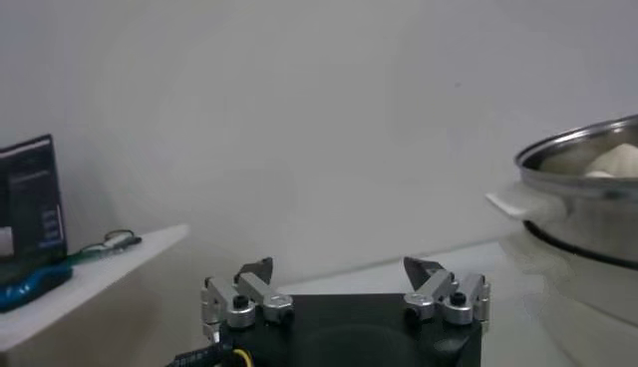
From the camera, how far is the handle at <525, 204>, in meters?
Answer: 0.311 meters
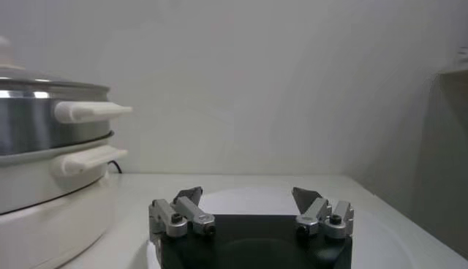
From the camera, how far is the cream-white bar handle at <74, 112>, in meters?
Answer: 0.260 meters
